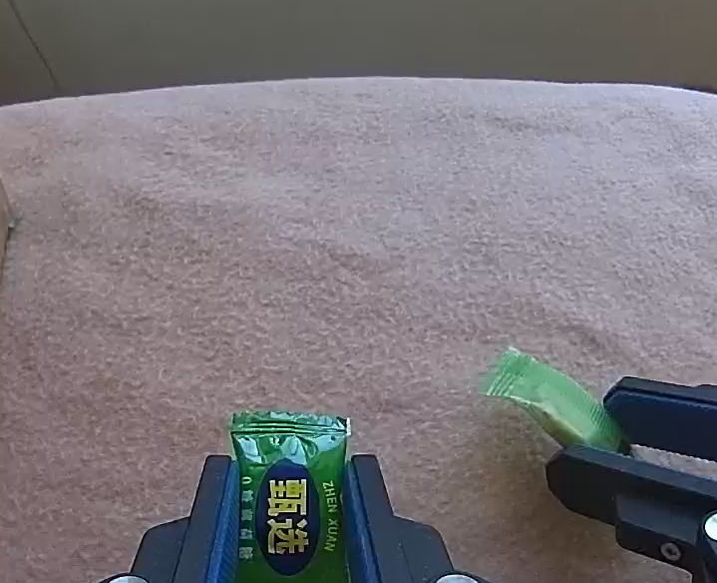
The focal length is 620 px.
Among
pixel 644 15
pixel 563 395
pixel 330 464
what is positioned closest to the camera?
pixel 330 464

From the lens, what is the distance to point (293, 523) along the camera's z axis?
0.367ft

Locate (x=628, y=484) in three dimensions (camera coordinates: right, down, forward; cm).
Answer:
(5.9, 4.1, 11.9)

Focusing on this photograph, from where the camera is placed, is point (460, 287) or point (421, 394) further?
point (460, 287)

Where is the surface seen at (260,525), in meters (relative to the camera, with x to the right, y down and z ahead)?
(-0.018, 0.045, 0.112)

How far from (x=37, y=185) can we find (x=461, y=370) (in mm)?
155

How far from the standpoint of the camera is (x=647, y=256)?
0.661 feet

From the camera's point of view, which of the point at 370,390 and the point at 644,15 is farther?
the point at 644,15

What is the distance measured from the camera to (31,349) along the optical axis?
0.506 ft

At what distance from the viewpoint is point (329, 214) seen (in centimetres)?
19.6

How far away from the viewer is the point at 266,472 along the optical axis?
117 mm

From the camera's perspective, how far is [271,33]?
0.622 metres

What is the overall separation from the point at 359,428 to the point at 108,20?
0.584 m

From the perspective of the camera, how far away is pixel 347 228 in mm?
193

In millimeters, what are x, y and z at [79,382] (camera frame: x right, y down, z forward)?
(-74, 24, 150)

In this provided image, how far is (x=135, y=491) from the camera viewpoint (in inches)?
5.29

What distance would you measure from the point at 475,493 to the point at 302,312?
68 mm

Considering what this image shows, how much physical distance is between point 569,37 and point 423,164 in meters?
0.592

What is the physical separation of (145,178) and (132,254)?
3.3 centimetres

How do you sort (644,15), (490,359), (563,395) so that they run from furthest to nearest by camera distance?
(644,15)
(490,359)
(563,395)

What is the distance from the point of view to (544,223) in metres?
0.204

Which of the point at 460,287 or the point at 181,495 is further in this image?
the point at 460,287

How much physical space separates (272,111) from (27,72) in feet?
1.717
